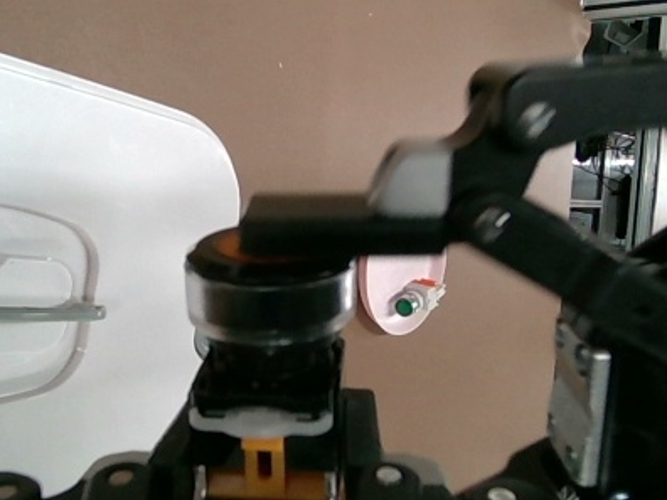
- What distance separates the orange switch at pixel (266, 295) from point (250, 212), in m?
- About 0.025 metres, straight-line.
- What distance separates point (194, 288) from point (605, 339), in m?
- About 0.089 metres, straight-line.
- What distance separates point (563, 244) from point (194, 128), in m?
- About 0.298 metres, straight-line.
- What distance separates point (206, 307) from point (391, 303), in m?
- About 0.735 metres, straight-line.
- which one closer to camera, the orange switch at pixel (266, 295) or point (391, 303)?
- The orange switch at pixel (266, 295), it seems.
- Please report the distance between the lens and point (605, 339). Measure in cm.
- I'd say 14.4 centimetres.
